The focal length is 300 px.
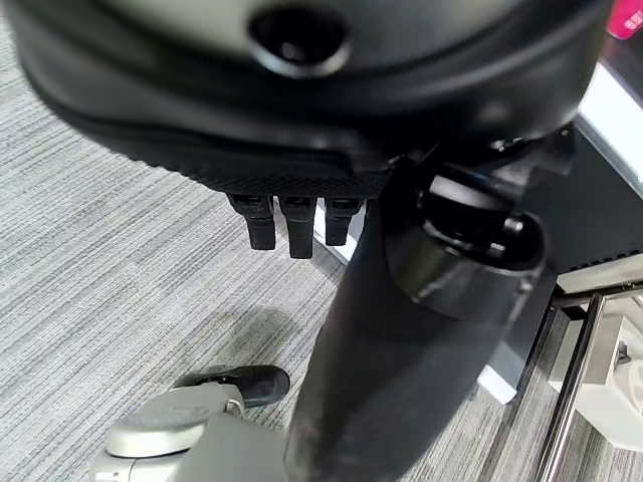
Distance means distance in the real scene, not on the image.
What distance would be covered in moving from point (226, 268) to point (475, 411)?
0.66m

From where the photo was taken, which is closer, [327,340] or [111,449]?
[327,340]

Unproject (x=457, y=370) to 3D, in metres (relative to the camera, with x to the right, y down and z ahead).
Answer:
(0.027, 0.026, 0.067)

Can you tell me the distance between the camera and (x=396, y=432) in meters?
0.07

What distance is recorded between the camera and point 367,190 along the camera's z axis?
0.08 m

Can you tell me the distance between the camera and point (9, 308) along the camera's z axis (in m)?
0.51

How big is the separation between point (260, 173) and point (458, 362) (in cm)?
6.1

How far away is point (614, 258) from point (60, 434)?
103.1 cm

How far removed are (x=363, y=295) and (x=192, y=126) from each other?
0.05 m

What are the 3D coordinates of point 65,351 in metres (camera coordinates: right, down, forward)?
(-0.458, 0.168, 0.515)

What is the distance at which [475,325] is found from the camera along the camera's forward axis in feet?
0.21

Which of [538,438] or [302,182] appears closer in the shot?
[302,182]

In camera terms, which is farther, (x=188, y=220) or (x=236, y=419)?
(x=188, y=220)

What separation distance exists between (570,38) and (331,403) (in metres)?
0.09

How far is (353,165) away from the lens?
0.06m

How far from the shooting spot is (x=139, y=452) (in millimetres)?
243

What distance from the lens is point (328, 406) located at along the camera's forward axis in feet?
0.27

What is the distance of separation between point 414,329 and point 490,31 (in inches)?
2.08

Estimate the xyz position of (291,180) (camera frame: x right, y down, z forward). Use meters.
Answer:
(-0.011, -0.018, 0.074)

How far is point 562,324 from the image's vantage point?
0.84 metres

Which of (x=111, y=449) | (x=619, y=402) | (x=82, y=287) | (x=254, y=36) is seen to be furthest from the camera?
(x=619, y=402)

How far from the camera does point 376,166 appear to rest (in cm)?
6.3

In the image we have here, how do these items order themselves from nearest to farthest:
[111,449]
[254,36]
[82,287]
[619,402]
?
[254,36], [111,449], [82,287], [619,402]
